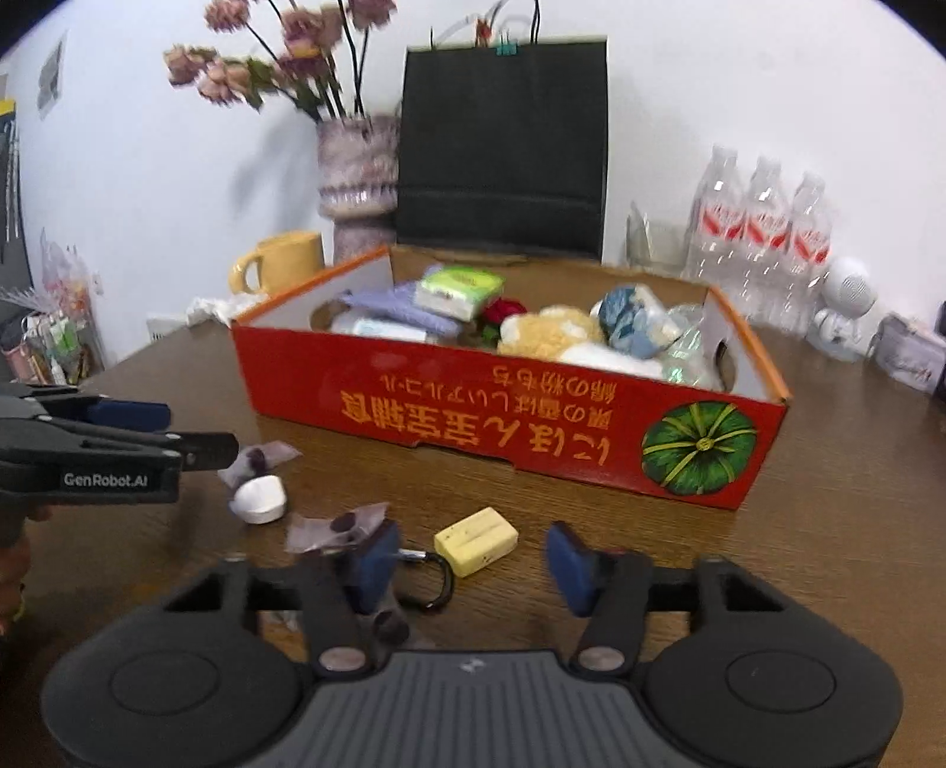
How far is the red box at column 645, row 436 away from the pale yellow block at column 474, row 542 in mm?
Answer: Approximately 95 mm
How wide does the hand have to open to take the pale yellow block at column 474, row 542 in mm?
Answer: Approximately 23 mm
